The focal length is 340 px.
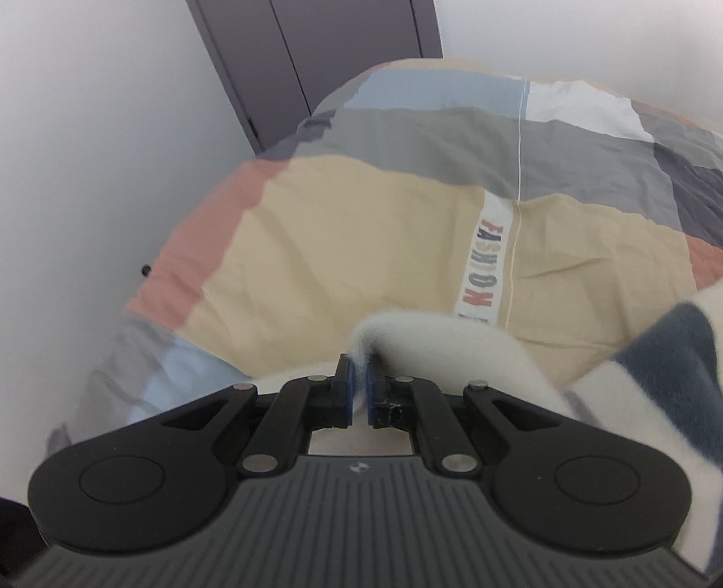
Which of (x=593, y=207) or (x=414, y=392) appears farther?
(x=593, y=207)

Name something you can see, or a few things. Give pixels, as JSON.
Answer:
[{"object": "cream sleeve", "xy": [434, 339]}]

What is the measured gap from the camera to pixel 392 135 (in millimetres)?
382

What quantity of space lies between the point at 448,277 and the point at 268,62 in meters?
1.194

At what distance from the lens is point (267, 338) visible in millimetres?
248

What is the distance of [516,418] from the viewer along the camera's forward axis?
8.3 cm

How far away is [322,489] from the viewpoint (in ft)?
0.177

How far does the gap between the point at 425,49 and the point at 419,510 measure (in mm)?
1060

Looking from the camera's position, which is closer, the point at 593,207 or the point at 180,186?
the point at 593,207

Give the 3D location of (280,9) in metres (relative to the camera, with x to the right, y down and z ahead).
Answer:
(-0.272, -0.912, 0.827)

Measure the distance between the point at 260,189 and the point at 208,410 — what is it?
28.6 cm

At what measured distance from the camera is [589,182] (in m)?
0.286

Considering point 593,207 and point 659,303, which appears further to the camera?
point 593,207

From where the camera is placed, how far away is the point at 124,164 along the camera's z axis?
2.998ft

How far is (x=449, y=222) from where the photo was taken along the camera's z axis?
29.2cm

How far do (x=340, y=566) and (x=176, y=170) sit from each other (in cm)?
137.4

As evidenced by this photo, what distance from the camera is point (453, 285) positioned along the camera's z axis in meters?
0.256

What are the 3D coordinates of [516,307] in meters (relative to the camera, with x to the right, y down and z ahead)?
(0.111, 0.014, 0.233)
